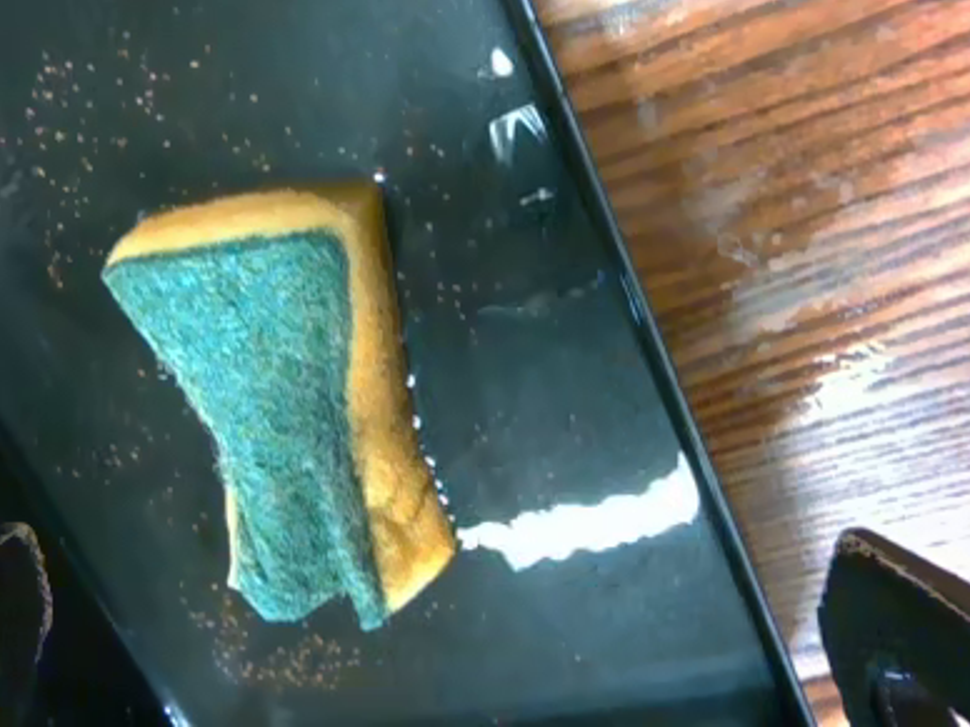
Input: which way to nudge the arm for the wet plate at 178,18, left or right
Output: Left.
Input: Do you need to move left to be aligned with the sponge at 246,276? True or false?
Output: True.
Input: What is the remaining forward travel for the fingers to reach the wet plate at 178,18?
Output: 10.4 centimetres.
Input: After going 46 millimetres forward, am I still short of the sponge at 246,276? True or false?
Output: True.
